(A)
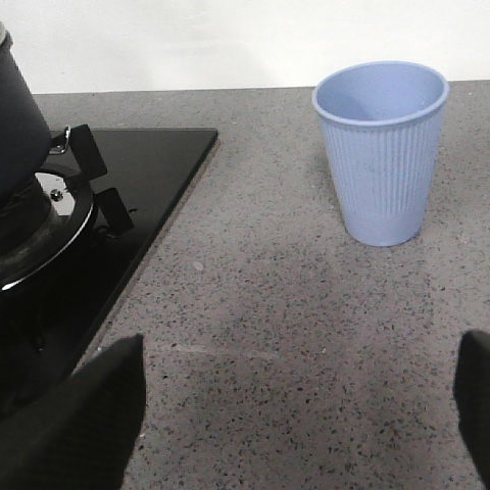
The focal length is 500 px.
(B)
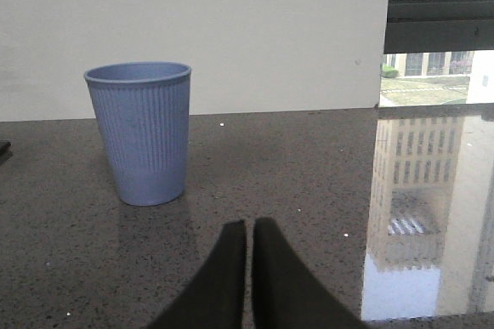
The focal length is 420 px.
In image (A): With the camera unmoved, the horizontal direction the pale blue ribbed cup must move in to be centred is left.
